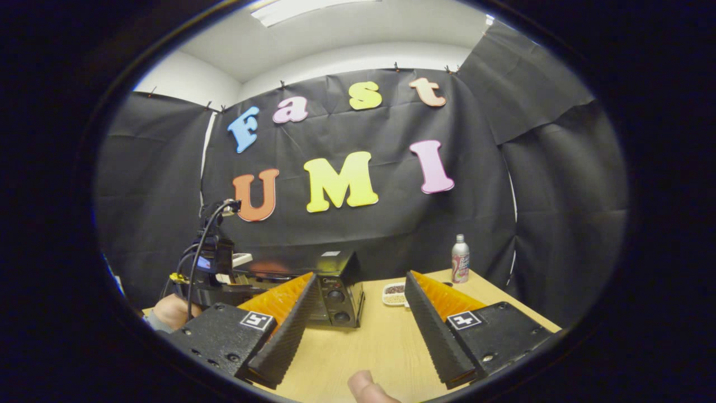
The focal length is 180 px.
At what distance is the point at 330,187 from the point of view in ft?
2.839

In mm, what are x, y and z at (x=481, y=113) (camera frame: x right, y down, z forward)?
(769, -649, 789)

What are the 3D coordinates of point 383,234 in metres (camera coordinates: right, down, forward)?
(0.111, 0.155, 0.822)

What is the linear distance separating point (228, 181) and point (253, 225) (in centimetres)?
37.9

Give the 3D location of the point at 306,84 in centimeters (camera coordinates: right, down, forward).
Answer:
(-36.8, -94.4, 93.1)

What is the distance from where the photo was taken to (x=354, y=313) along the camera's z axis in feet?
1.109

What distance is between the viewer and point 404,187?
0.832m

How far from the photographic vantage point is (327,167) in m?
0.877

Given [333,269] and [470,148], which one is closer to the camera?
[333,269]

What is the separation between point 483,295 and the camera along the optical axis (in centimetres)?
36.6

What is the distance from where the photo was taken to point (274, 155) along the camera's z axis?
2.937 feet

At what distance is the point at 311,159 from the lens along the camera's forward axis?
2.912ft

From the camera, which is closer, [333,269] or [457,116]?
[333,269]

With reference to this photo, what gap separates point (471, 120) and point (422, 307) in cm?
114.8

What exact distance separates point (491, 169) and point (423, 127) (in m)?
0.463

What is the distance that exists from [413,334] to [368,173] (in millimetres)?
763

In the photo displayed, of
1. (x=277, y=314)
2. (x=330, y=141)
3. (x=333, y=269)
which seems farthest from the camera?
(x=330, y=141)

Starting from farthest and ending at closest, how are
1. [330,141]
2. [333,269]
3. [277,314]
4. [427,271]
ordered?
[330,141] → [427,271] → [333,269] → [277,314]

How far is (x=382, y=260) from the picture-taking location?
2.655 feet

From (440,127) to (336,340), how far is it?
1.115 m

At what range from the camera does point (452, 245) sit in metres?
0.775

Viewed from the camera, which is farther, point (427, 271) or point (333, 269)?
point (427, 271)

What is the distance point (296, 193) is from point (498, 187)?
3.520ft
